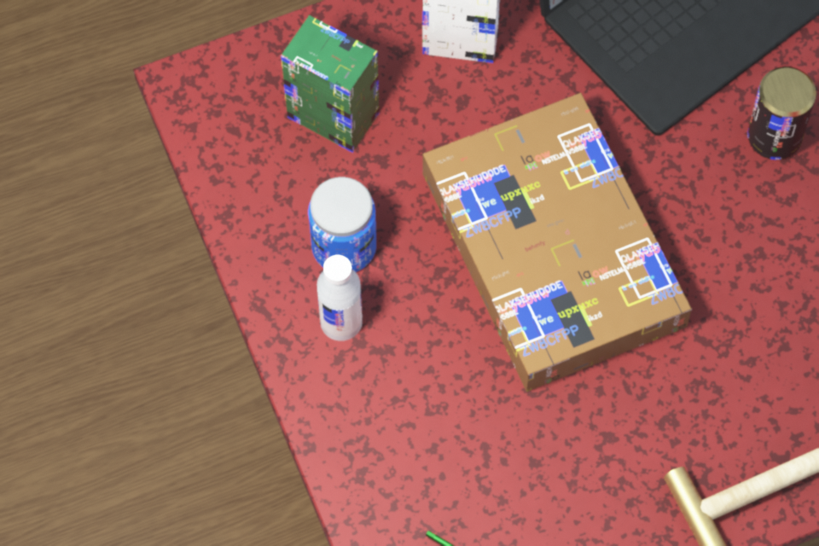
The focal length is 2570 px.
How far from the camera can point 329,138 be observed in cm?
308.8

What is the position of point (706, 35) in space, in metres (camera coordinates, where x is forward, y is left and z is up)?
(3.135, -0.363, 0.290)

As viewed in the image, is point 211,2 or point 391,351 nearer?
point 391,351

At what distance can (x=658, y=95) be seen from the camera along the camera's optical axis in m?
3.103

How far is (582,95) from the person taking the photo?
3053 mm

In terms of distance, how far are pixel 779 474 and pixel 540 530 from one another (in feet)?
0.907

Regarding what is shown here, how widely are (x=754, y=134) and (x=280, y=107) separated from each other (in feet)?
1.873

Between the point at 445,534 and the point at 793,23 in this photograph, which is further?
the point at 793,23

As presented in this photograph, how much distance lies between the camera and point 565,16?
10.323 ft

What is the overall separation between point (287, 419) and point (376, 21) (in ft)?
1.736

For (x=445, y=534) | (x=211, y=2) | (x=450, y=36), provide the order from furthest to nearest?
(x=211, y=2) > (x=450, y=36) > (x=445, y=534)

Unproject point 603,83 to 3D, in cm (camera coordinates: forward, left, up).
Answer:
(312.3, -23.6, 23.1)

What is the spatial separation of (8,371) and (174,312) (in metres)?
0.272

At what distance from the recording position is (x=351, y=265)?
2997mm

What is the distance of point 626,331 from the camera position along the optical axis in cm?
293.3

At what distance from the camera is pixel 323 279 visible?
2878 millimetres

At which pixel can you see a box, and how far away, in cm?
(554, 241), 297.8 cm

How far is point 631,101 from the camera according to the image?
310.0 cm
